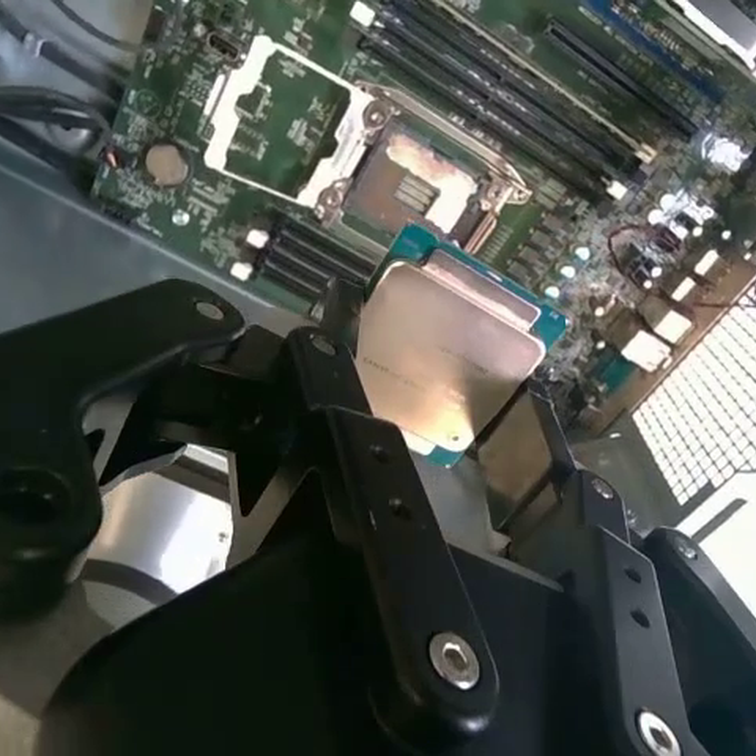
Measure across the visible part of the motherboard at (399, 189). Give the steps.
Actual span ≈ 33.2 cm
Endpoints: (93, 189), (734, 189)
Span in the image = 734 - 93 = 641 px
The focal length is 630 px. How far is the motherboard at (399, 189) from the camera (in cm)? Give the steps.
Distance from the camera = focal length × actual span / span in the image = 630 × 33.2 / 641 = 32.6 cm
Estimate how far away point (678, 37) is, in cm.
24.2
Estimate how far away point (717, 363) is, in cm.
30.7
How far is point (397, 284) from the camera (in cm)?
13.2
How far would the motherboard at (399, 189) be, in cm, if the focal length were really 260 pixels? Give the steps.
Distance from the camera = focal length × actual span / span in the image = 260 × 33.2 / 641 = 13.5 cm
